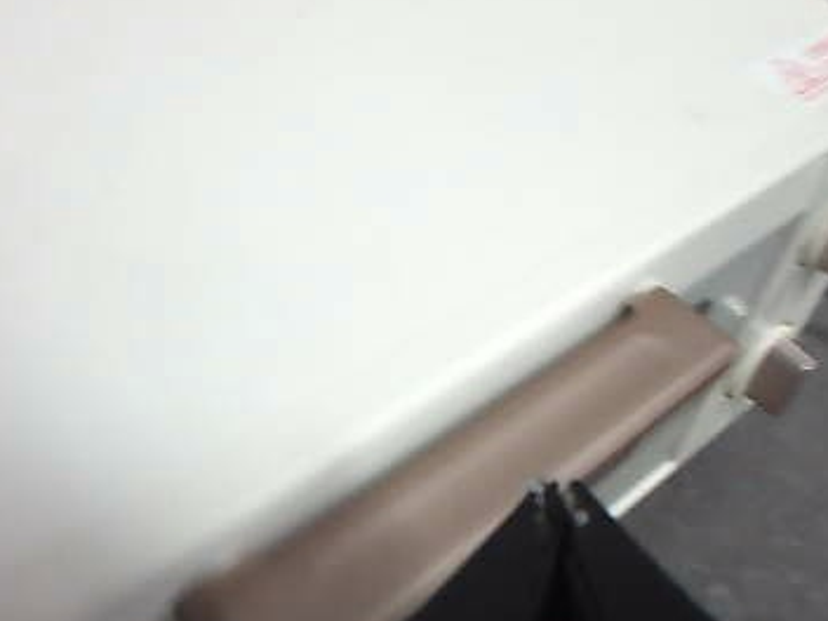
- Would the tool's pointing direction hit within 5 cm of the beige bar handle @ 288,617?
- no
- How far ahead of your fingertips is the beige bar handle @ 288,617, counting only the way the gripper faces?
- 56 mm
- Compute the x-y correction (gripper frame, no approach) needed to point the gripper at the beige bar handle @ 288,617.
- left 50 mm / down 50 mm
